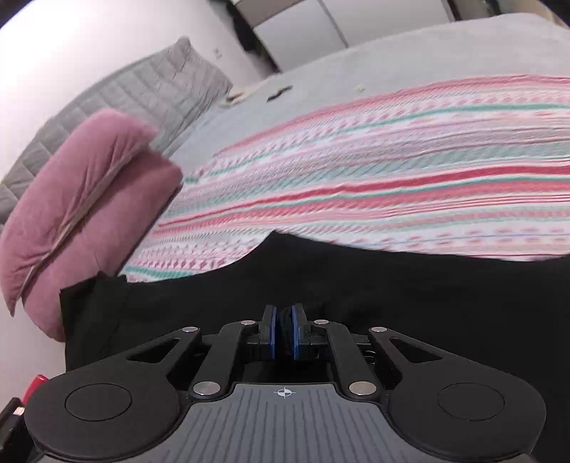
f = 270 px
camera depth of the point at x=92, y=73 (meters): 0.974
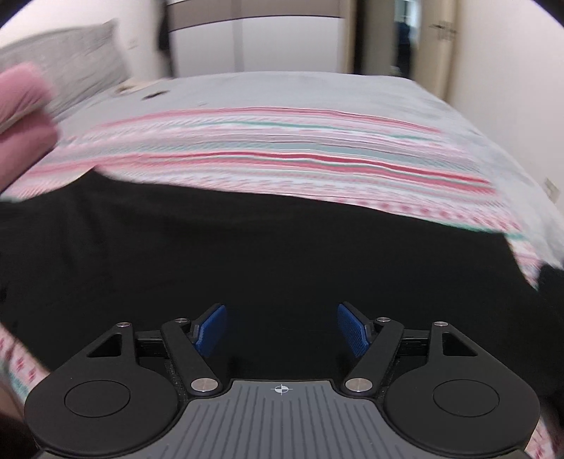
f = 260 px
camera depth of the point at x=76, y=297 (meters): 0.195
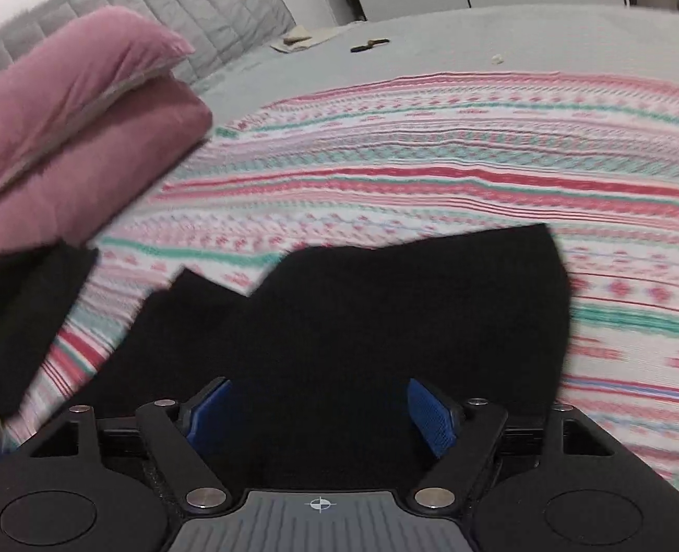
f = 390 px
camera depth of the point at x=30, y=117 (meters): 0.446
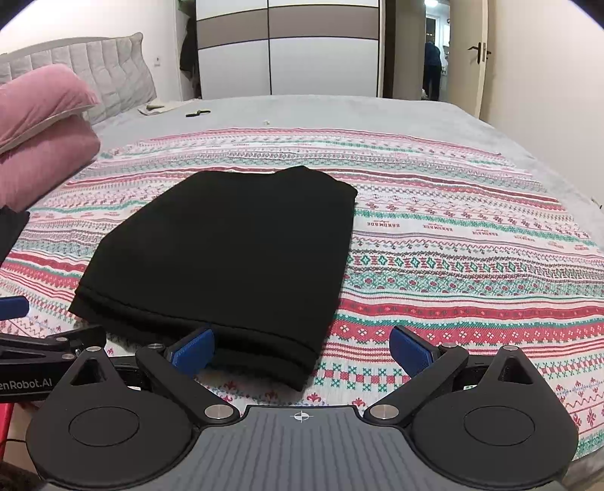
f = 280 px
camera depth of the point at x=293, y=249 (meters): 0.261
